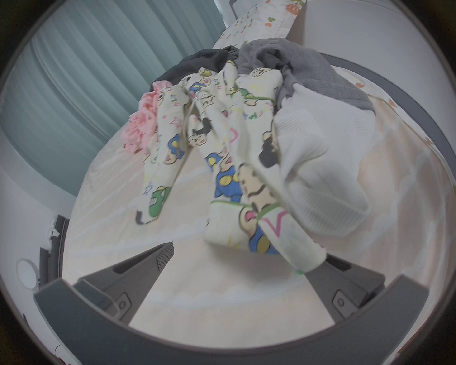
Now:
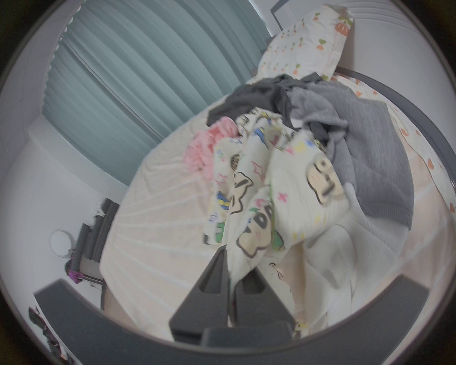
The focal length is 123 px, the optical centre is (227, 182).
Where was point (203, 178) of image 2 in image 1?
[141, 156]
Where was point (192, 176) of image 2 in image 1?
[131, 159]
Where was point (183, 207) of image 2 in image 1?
[119, 194]
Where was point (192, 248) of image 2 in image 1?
[126, 242]
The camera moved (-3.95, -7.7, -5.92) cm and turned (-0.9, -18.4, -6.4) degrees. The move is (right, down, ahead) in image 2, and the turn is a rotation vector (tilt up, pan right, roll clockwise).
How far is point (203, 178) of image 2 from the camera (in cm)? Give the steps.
Match in image 1: (141, 156)
Lens distortion: too large to triangulate
Depth ≈ 39.3 cm
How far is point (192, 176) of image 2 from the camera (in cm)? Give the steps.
Match in image 1: (131, 159)
Lens distortion: too large to triangulate
Depth ≈ 43.6 cm
